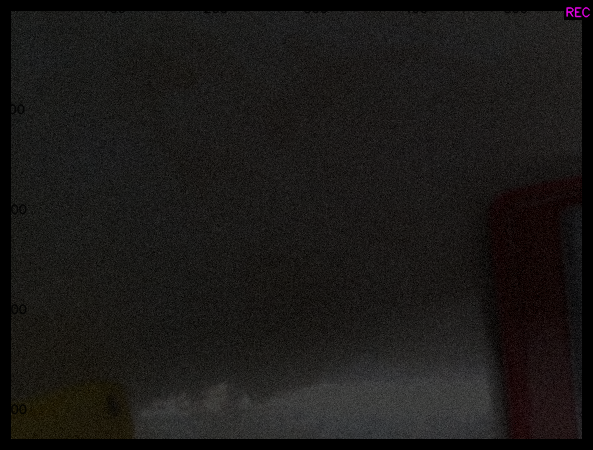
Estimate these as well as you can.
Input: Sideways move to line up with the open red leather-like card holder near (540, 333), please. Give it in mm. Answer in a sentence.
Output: The TCP must translate sideways to align with the open red leather-like card holder near (540, 333), by 33 mm right.
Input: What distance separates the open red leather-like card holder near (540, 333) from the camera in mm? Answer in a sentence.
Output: The open red leather-like card holder near (540, 333) lies at roughly 118 mm from the camera.
